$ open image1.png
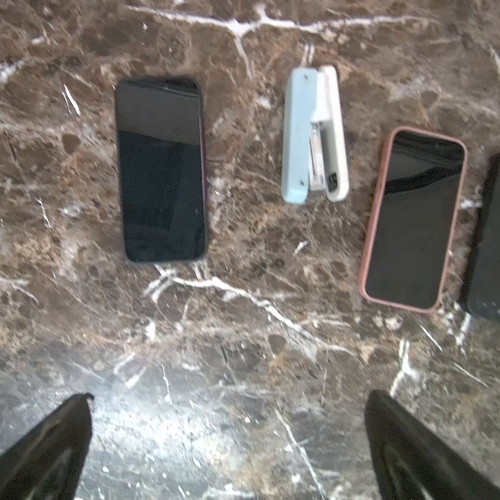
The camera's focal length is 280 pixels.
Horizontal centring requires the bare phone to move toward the right.
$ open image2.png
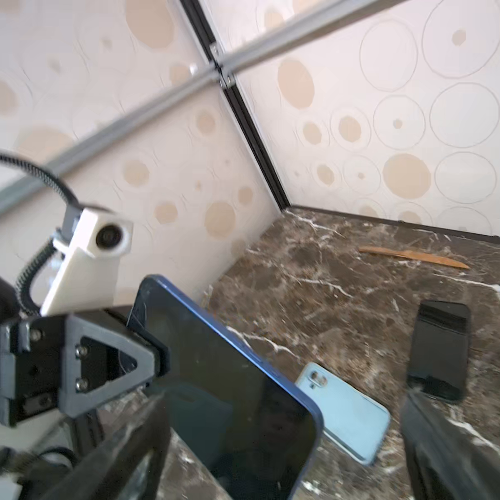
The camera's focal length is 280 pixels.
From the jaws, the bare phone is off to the right as seen in the photo.
